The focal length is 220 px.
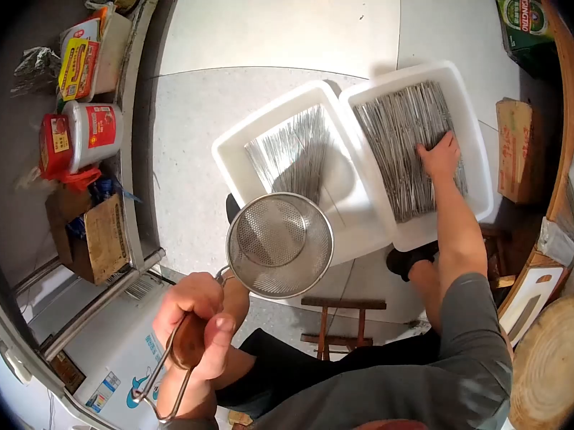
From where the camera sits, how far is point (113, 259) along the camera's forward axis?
567 millimetres

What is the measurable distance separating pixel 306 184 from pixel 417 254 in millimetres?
373

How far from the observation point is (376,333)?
0.782 meters

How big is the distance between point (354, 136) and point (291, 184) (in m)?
0.241

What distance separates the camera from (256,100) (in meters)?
0.549

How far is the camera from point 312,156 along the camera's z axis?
0.576 metres

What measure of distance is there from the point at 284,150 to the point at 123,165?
0.508 meters

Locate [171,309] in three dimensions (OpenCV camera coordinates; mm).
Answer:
(-92, 74, 146)

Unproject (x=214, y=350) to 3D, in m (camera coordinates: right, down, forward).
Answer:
(-0.057, 0.104, 0.140)

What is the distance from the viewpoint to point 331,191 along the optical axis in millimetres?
599

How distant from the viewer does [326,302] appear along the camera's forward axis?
29.18 inches

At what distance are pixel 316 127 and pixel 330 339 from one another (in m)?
0.774

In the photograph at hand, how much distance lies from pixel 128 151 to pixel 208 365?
0.680 meters

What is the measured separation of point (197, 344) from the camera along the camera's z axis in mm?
138

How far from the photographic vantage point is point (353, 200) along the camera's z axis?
59.1 centimetres

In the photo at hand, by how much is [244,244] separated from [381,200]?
0.320 m

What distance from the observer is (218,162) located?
20.18 inches

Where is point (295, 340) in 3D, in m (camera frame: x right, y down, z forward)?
(0.035, 0.551, 0.857)
